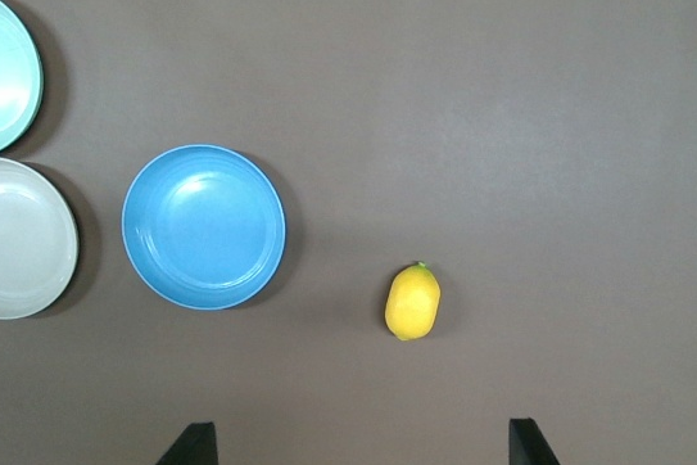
Okay, and how long is the lemon in inches? Number only. Answer: 3
Before I do anything, I need to know how wide the lemon is. (Unit: inches) Number only. Answer: 2
Teleop here, how wide is the blue plate at (204, 221) so I can set the jaws in inches? Number only. Answer: 8
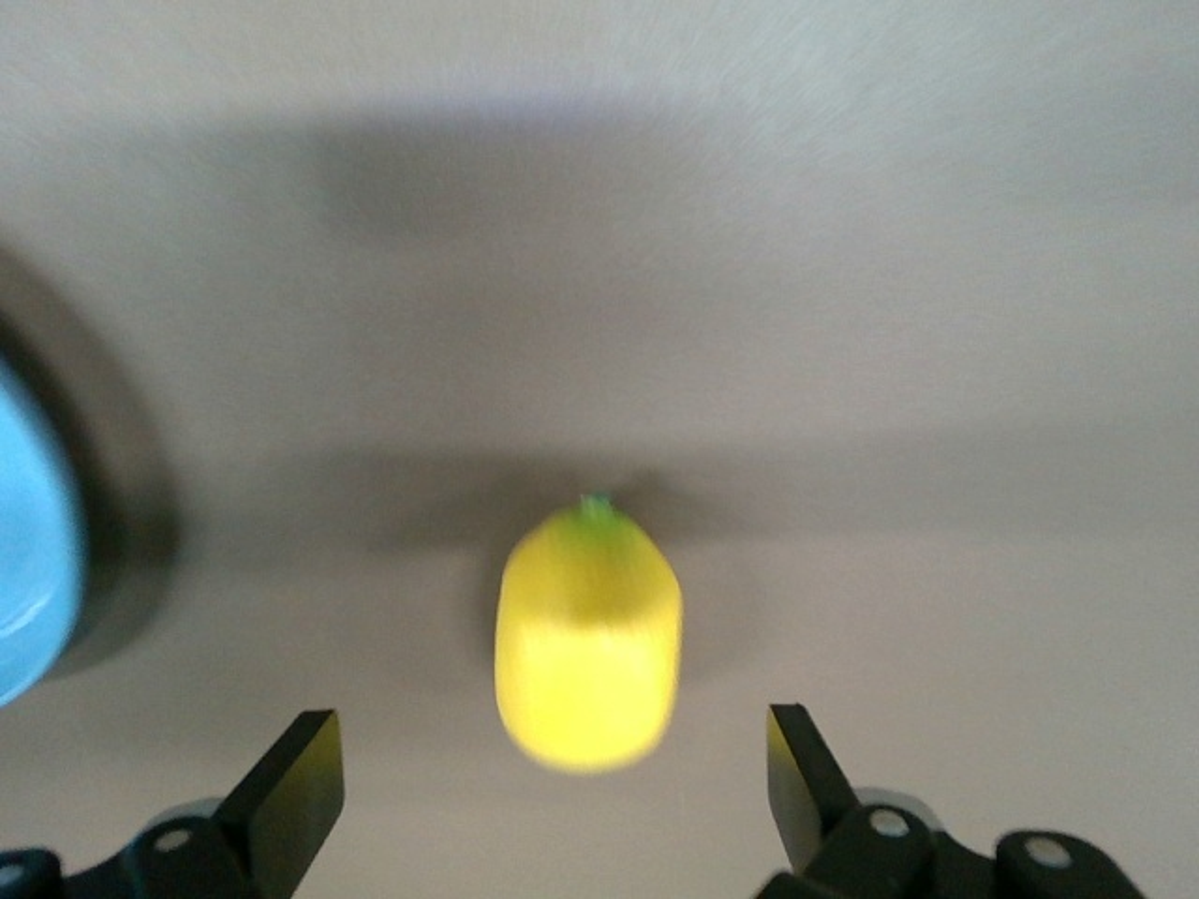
Okay, and how long is the glossy oval lemon in inches? Number only. Answer: 4
Before I do anything, I need to know how wide the glossy oval lemon is. (Unit: inches) Number only. Answer: 2
